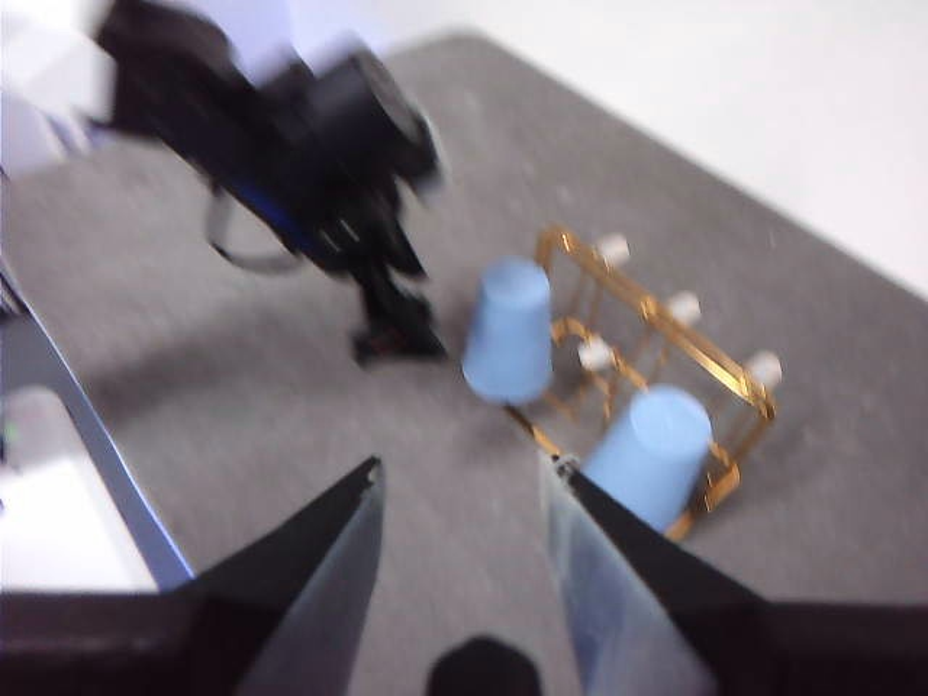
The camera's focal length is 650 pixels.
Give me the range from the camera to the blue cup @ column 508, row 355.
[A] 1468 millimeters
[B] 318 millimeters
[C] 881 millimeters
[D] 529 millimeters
[D]
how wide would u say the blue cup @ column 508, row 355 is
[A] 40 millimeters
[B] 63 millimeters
[B]
